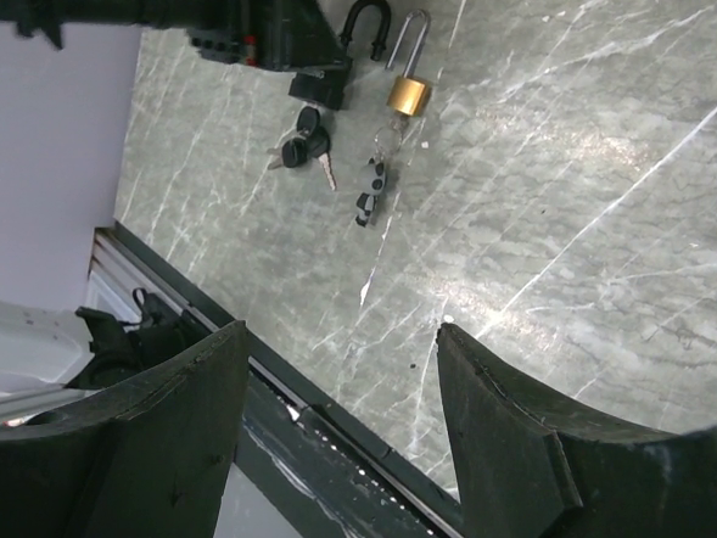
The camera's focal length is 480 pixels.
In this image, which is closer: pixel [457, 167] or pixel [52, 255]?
pixel [457, 167]

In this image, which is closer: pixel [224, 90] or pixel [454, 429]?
pixel [454, 429]

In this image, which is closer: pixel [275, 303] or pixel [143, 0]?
pixel [143, 0]

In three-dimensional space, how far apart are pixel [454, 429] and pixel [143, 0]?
31.8 centimetres

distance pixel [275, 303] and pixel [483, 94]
29.6 centimetres

